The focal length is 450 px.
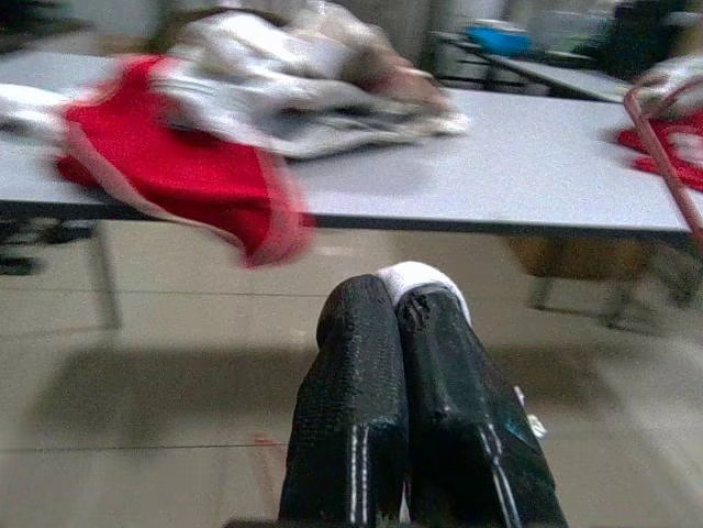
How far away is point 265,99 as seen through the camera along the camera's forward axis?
41.4 cm

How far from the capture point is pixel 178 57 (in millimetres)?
409

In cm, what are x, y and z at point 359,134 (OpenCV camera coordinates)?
(0.7, -15.6, 53.2)

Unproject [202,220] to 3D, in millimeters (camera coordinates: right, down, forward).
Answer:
(-114, -34, 336)

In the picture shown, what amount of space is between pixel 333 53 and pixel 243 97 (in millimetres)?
112

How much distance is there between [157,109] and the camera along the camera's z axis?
15.60 inches

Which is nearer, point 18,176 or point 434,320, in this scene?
point 434,320

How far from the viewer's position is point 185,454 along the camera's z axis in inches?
36.33

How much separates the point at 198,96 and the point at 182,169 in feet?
0.244

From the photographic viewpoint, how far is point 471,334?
74 mm

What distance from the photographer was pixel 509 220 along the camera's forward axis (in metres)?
0.449

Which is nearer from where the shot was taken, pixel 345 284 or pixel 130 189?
pixel 345 284

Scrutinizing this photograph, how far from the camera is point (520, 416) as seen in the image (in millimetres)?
62

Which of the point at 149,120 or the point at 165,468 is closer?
the point at 149,120

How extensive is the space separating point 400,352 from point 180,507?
95.5cm

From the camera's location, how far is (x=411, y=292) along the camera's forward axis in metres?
0.084

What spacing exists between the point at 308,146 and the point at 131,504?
77.8 cm

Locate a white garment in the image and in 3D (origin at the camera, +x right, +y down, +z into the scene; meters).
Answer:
(423, 277), at (0.014, 0.003, 0.089)
